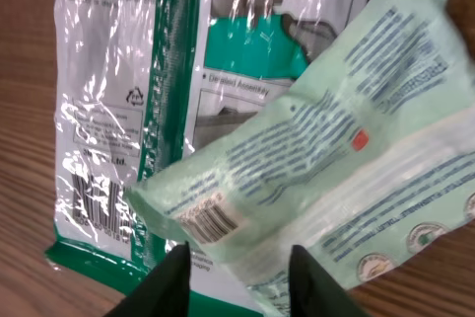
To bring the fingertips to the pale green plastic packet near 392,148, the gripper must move 5cm to the right, 3cm up and 2cm forward.
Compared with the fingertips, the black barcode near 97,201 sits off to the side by 7cm to the left.
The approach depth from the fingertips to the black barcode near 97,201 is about 6cm.
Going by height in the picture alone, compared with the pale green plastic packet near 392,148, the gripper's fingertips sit lower.
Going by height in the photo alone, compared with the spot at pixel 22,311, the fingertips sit higher.
